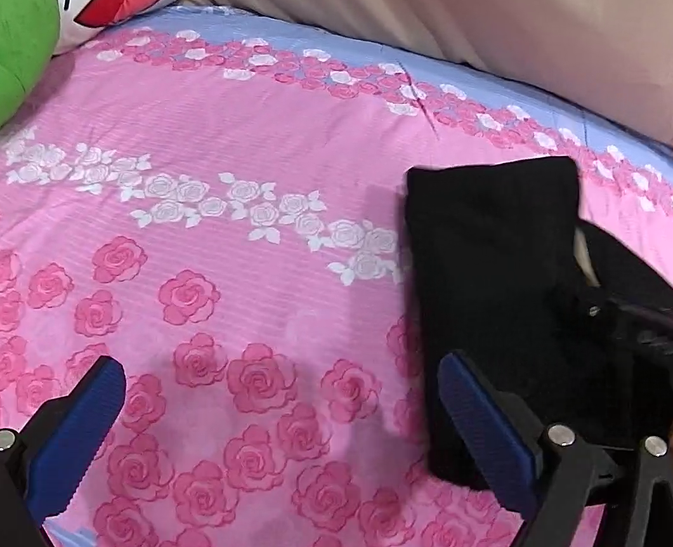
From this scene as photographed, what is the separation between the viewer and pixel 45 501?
53mm

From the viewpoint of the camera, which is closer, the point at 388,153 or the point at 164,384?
the point at 164,384

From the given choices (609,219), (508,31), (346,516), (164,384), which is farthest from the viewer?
(508,31)

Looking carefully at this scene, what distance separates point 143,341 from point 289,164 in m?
0.181

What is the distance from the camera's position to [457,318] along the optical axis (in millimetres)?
203

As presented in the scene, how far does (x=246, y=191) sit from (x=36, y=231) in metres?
0.155

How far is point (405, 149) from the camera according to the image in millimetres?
341

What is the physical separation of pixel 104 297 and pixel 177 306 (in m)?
0.045

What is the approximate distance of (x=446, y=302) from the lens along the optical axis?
8.24 inches

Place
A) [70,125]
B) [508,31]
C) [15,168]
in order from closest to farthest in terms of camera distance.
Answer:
[15,168]
[70,125]
[508,31]

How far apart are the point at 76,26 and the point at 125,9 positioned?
9.0cm

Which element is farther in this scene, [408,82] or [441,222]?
[408,82]

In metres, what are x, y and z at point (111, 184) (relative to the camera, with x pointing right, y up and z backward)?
(-0.165, 0.064, -0.249)

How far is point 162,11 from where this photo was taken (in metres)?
0.498

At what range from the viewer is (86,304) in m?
0.188

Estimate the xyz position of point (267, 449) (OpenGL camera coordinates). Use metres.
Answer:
(-0.030, -0.082, -0.167)

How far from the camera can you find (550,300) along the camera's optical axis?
0.685ft

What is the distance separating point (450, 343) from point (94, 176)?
0.895ft

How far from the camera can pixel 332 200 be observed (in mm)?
282

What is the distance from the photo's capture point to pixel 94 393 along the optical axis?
0.284 feet

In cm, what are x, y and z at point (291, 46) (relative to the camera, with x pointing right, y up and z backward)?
(-5.3, 30.3, -45.7)

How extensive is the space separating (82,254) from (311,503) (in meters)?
0.196

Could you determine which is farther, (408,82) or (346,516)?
(408,82)
